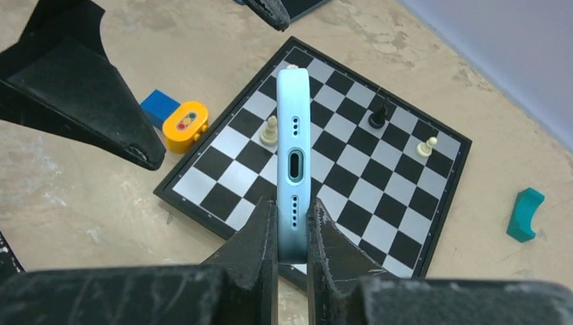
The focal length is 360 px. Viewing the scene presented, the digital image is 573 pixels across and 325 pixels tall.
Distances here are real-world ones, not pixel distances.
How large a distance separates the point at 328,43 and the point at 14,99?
20.06 inches

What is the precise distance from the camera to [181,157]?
45.2 cm

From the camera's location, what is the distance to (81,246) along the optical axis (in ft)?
1.276

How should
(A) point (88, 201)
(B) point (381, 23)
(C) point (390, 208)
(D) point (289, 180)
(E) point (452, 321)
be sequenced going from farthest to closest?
1. (B) point (381, 23)
2. (C) point (390, 208)
3. (A) point (88, 201)
4. (D) point (289, 180)
5. (E) point (452, 321)

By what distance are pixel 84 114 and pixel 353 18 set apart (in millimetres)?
571

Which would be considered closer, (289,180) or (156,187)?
(289,180)

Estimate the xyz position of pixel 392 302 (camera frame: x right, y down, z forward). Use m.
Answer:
(0.010, 0.013, 0.032)

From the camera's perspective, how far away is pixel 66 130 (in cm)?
15.8

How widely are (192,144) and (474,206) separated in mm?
391

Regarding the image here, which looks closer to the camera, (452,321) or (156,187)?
(452,321)

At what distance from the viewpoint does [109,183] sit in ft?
1.395

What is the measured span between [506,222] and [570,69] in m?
0.271

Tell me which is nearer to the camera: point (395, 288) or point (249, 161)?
point (395, 288)

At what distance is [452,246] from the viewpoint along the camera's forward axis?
46.5 cm

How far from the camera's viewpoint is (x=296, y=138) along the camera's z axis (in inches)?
4.88

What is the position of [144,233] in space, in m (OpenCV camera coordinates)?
(-0.158, 0.078, 0.407)

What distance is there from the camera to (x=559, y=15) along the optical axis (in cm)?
52.3

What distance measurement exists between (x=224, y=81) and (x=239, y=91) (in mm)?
43

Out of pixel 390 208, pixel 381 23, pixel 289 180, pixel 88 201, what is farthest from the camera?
pixel 381 23

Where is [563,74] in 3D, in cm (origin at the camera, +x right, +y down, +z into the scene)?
(44.3, -14.0, 56.1)

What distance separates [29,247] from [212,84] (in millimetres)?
290

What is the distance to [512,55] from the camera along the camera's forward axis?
1.981 feet

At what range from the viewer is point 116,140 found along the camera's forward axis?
16.2cm
